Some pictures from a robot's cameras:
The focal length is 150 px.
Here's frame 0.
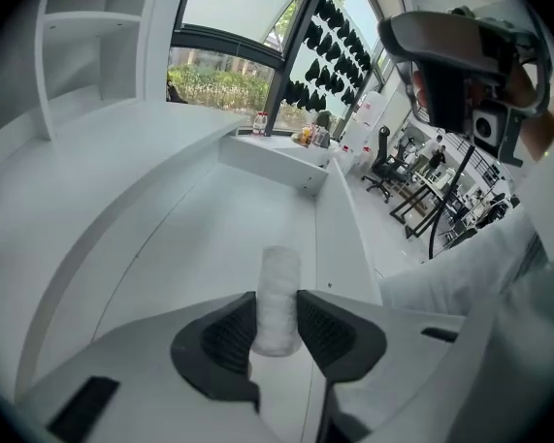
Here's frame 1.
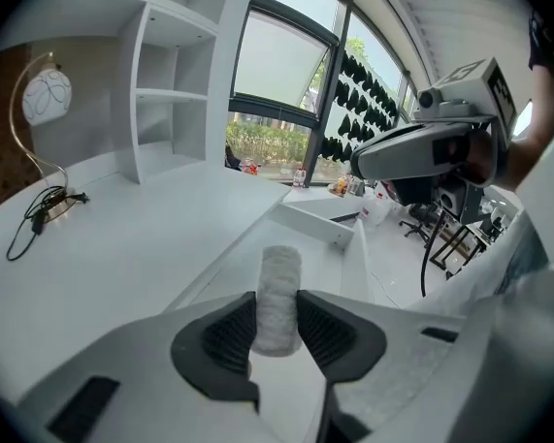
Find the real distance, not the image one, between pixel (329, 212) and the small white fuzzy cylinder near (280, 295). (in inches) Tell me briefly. Straight line: 65.7 inches.
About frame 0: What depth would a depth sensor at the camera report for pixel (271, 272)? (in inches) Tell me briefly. 4.8 inches or so.
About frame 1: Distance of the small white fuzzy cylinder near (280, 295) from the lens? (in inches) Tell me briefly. Depth: 4.4 inches.
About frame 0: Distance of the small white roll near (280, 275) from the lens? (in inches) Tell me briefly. The small white roll near (280, 275) sits about 4.7 inches away.
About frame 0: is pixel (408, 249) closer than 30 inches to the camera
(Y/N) N
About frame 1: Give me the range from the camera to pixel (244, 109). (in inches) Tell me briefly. 35.6 inches or so.
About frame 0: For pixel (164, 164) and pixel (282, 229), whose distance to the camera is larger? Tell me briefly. Pixel (282, 229) is further.
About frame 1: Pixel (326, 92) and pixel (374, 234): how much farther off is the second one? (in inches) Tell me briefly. About 29.1 inches further away.
